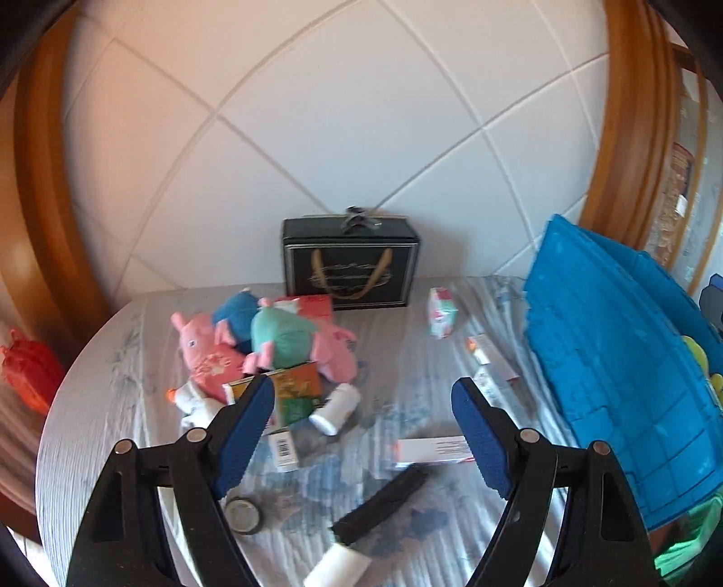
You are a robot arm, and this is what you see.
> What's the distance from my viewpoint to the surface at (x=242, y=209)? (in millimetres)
601 millimetres
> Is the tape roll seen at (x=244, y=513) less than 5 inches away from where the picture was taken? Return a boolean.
false
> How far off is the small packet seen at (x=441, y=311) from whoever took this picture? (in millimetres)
573 millimetres
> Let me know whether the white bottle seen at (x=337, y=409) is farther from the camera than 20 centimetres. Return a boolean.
true
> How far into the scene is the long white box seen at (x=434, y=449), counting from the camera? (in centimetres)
37.4 centimetres
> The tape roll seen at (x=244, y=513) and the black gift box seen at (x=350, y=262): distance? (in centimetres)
50.2 centimetres
